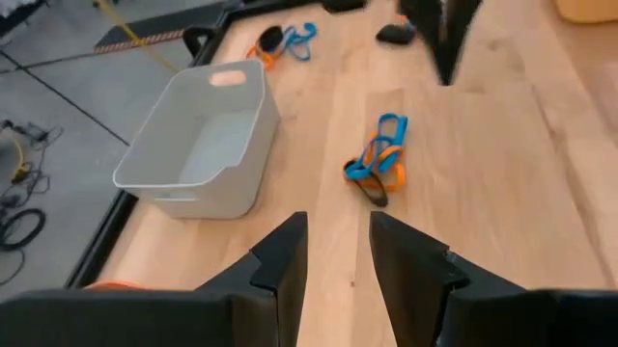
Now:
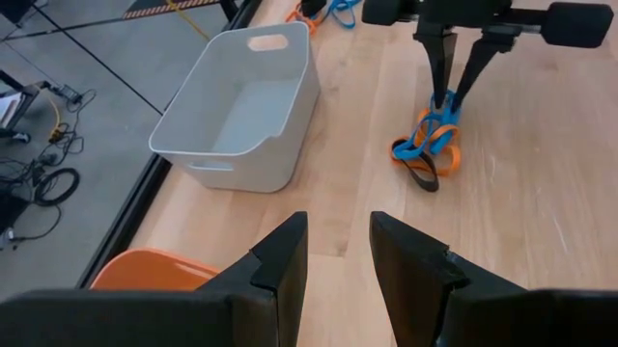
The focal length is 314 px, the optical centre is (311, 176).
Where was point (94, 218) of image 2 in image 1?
[61, 259]
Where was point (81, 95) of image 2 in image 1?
[47, 133]
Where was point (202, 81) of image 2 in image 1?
[165, 117]
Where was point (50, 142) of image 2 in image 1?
[13, 182]
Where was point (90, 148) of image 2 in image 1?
[56, 187]
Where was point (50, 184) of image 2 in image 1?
[13, 227]
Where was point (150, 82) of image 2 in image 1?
[119, 116]
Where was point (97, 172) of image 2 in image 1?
[64, 210]
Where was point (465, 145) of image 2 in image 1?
[409, 163]
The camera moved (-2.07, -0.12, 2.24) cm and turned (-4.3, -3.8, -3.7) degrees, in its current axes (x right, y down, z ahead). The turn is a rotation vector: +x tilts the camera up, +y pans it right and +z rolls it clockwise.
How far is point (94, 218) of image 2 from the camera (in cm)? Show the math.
In image 1: (61, 259)
Lens distortion: small
Corrected for the turn = (61, 259) rotated by (4.3, 3.8, 3.7) degrees = (93, 216)
Disparity in y = 216 - 218 = -2 px, too small to triangulate
Estimated depth ~ 168.6 cm
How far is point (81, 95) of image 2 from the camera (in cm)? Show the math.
In image 1: (47, 133)
Lens distortion: small
Corrected for the turn = (47, 133) rotated by (4.3, 3.8, 3.7) degrees = (81, 96)
Disparity in y = 96 - 95 = 1 px, too small to triangulate
Estimated depth ~ 248.8 cm
